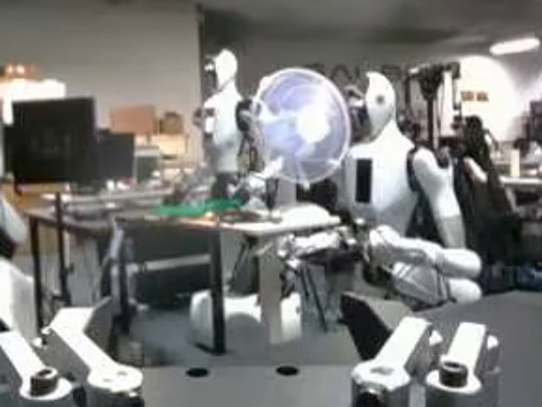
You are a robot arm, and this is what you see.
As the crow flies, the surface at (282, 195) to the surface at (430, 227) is 0.5 m.
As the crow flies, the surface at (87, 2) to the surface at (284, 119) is 5.9 m.
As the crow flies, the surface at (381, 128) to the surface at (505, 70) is 5.3 m.
